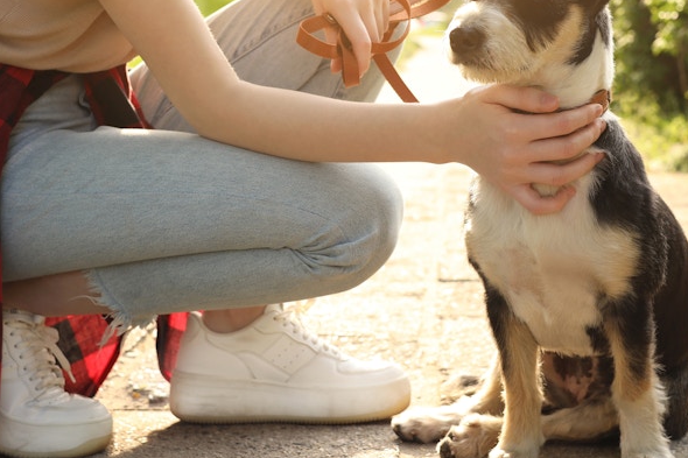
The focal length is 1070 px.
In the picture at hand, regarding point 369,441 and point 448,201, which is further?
point 448,201

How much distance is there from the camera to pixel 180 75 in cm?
232

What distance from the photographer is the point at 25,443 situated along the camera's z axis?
246 centimetres

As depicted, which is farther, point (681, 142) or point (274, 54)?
point (681, 142)

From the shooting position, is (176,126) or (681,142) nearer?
(176,126)

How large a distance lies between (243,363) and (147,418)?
0.98 ft

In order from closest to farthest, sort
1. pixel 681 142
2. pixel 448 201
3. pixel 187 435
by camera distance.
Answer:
pixel 187 435
pixel 448 201
pixel 681 142

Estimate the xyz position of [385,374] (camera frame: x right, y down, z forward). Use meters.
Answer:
(0.11, 0.37, 2.76)

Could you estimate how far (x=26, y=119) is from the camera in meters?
2.48

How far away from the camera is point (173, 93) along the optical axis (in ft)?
7.80

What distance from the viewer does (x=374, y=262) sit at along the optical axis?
262 cm

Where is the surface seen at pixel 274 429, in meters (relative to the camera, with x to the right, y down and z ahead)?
(-0.18, 0.51, 2.74)

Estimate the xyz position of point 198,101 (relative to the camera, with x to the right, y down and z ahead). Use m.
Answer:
(-0.32, -0.28, 2.37)

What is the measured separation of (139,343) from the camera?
3.49m

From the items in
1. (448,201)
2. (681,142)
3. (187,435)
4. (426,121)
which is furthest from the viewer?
(681,142)

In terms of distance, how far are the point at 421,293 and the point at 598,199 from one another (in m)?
1.64

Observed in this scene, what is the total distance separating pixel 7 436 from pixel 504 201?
1260 millimetres

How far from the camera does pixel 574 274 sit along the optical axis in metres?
2.39

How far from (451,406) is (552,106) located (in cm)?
86

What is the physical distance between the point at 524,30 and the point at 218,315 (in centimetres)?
113

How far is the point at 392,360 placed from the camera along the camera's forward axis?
126 inches

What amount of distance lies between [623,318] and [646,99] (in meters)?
6.27

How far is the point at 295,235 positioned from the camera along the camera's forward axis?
2476mm
